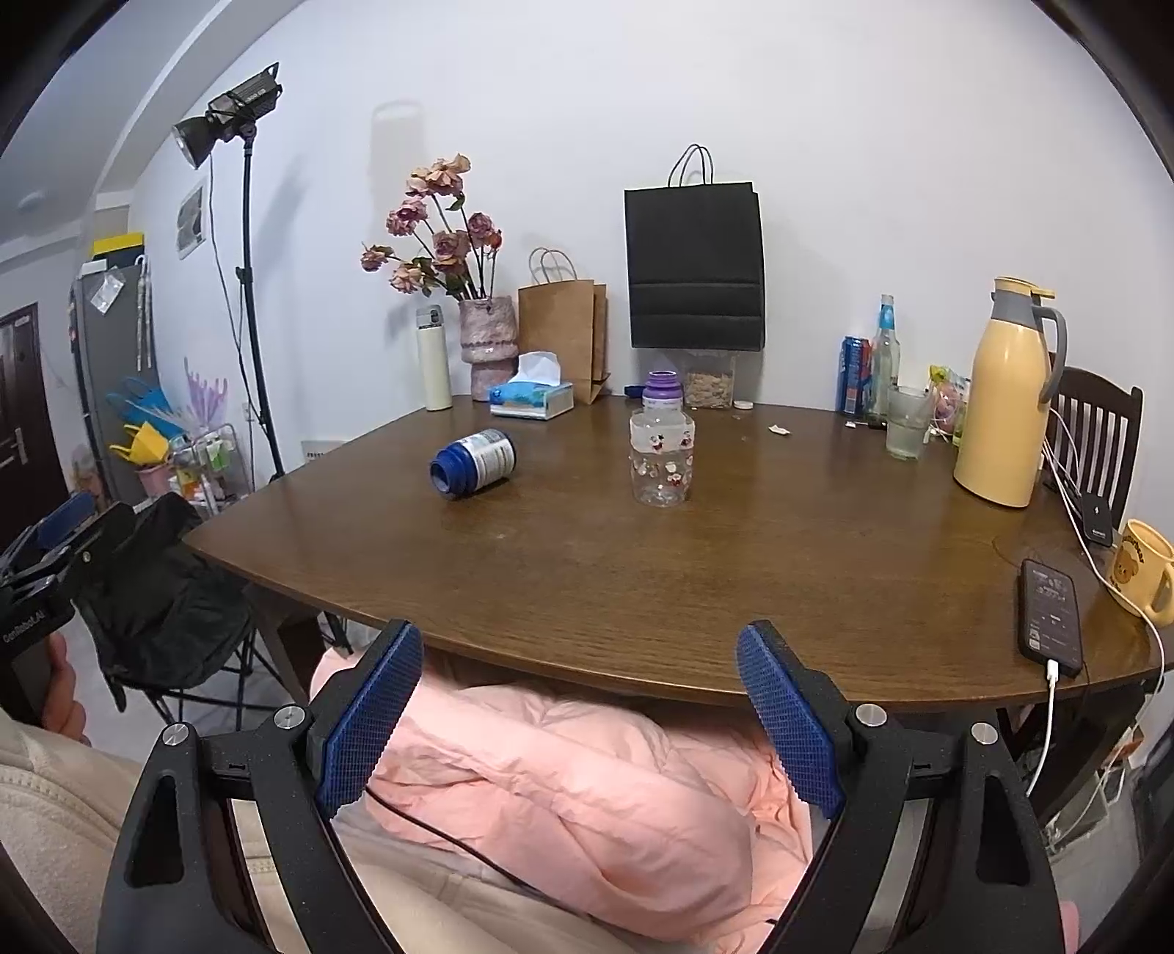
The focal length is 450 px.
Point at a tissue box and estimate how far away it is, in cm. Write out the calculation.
Pixel: (515, 398)
Endpoints: (489, 399), (573, 401)
Size in pixels = √((573 - 489)² + (401 - 399)²) = 84 px
True size ≈ 16.2 cm
Depth = focal length × true size / size in pixels = 450 × 16.2 / 84 = 86.8 cm
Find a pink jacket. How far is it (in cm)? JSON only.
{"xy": [679, 833], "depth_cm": 21.4}
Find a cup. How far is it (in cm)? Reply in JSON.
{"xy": [910, 405], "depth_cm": 54.4}
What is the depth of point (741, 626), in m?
0.30
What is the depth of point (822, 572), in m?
0.34
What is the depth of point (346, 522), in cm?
47.9
